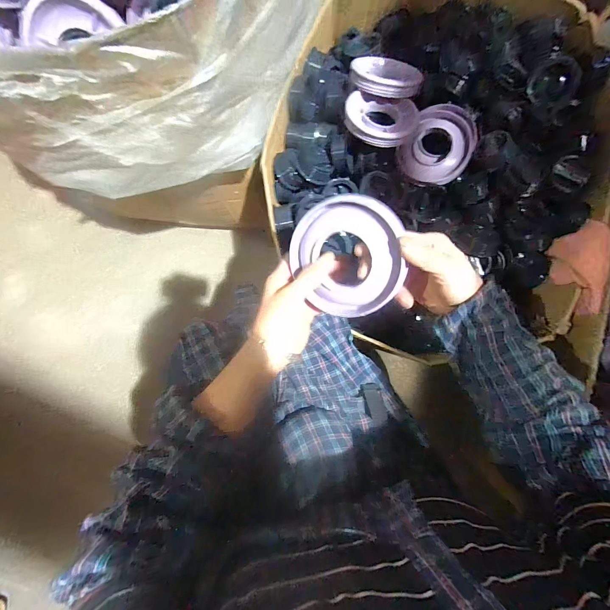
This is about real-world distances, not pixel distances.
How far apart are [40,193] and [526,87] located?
3.788ft

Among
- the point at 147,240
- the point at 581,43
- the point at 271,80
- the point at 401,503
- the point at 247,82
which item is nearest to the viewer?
the point at 401,503

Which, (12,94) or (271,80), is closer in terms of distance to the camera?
(12,94)

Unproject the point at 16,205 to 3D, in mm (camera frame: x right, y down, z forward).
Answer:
(-797, -275, 868)

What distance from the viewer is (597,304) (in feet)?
1.571

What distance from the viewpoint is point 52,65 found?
300 millimetres

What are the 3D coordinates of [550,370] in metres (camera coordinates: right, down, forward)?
(0.259, 0.069, 0.331)

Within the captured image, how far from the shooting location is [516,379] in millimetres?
333

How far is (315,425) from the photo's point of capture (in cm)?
38.8

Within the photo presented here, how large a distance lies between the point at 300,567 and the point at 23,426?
1230mm

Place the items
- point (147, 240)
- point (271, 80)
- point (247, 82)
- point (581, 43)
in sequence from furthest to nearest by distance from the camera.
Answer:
1. point (147, 240)
2. point (581, 43)
3. point (271, 80)
4. point (247, 82)

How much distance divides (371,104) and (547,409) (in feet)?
1.722

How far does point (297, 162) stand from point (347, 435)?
474mm

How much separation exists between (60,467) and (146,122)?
117.4cm

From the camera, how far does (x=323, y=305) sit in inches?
14.01

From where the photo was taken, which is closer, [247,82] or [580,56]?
[247,82]

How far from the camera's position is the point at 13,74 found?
1.018ft

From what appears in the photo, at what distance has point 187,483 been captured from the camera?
28.7cm

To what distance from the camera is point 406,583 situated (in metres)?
0.210

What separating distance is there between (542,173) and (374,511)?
61.2 cm

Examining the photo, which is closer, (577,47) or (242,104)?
(242,104)

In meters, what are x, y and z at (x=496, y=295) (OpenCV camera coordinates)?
(0.204, -0.010, 0.333)

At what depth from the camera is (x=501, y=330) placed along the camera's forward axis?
335mm
